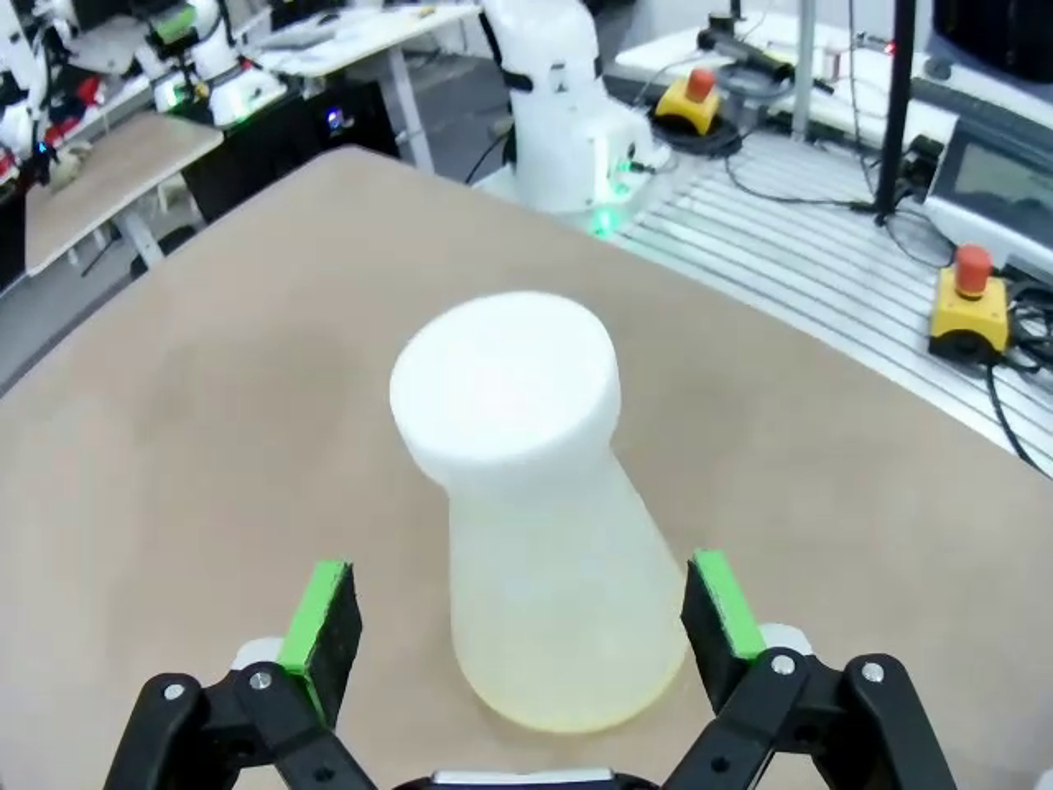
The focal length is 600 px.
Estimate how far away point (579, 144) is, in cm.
64.1
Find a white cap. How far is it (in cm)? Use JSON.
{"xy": [505, 394], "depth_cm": 12.3}
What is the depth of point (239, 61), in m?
1.306
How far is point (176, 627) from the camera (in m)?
0.282
